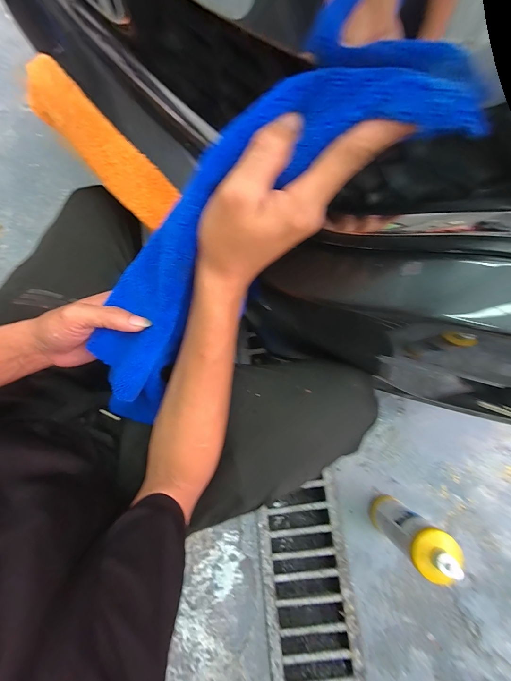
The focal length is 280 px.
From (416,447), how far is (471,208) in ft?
2.233

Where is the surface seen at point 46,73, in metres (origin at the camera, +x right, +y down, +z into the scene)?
(-0.279, -0.357, 0.373)

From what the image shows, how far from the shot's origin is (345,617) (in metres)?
0.629

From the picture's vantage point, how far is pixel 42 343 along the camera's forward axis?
0.291 m

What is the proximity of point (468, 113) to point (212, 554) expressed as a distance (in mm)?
845

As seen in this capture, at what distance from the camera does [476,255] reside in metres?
0.201

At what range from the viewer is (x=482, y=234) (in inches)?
7.61

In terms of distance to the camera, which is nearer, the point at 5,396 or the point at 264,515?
the point at 5,396

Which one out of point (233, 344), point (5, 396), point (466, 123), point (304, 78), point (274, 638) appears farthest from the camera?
point (274, 638)

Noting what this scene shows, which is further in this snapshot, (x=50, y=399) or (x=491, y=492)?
(x=491, y=492)

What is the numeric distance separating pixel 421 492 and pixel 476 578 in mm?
212

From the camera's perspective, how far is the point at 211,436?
12.06 inches

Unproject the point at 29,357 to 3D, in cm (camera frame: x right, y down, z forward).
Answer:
(-24.5, 1.8, 30.2)

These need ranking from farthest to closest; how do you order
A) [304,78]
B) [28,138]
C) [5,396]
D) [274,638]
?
[28,138] > [274,638] > [5,396] > [304,78]

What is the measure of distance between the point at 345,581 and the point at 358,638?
94mm

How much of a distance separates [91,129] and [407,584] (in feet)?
3.459

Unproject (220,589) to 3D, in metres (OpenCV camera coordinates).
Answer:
(-0.081, 0.579, 0.649)

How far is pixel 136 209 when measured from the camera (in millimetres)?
354

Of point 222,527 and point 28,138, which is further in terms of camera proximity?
point 28,138

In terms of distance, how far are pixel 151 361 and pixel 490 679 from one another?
965 mm

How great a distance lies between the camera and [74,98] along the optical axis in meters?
0.360

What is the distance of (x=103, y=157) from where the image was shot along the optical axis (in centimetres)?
35.6

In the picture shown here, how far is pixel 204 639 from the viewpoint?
2.051 feet
